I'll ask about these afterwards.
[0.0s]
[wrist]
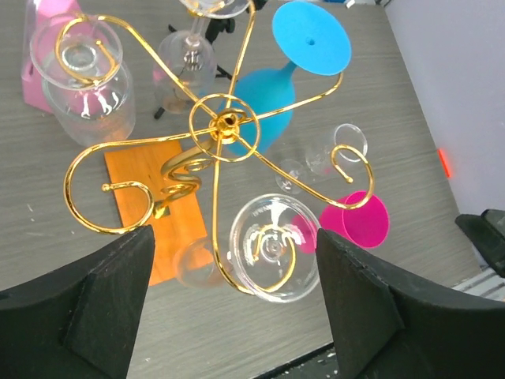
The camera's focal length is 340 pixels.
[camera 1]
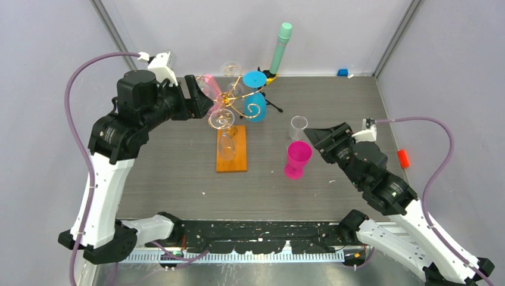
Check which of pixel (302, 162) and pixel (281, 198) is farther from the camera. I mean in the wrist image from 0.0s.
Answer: It would be pixel (302, 162).
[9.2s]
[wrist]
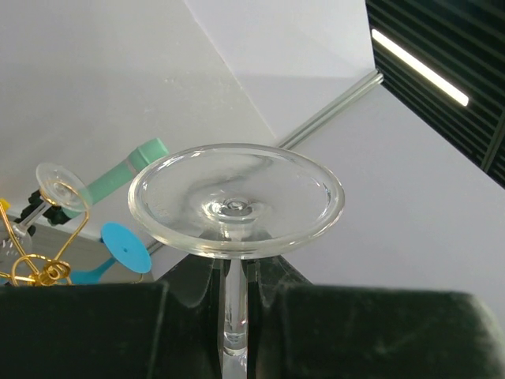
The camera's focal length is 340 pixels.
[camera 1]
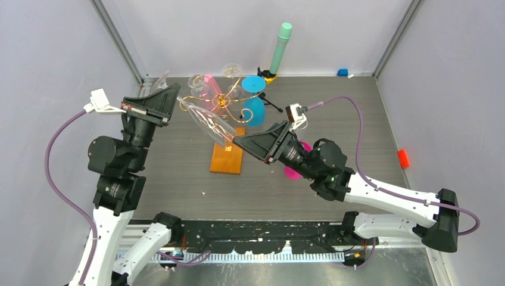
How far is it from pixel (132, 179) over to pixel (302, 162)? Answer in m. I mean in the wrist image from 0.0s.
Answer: The distance is about 0.327 meters.
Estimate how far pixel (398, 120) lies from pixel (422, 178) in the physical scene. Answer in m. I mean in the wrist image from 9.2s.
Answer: 0.185 meters
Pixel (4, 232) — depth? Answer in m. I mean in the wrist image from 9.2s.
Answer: Roughly 0.367 meters from the viewpoint.
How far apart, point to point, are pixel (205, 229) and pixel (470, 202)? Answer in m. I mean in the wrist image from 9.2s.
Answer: Just about 0.910 meters.
